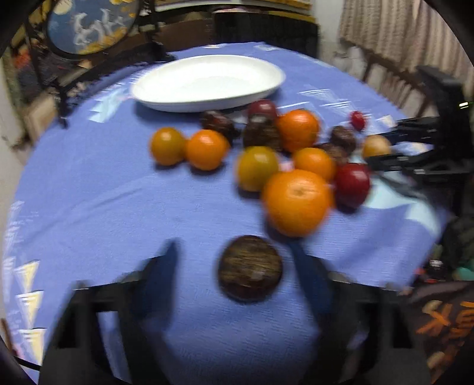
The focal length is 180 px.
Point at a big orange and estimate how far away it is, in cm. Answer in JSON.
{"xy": [296, 198], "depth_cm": 10.5}
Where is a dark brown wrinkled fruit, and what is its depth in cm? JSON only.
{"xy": [251, 266], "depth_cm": 9.4}
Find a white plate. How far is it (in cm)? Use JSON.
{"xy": [209, 82], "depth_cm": 28.6}
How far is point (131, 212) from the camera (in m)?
0.141
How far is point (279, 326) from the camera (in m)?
0.091
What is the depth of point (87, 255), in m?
0.115
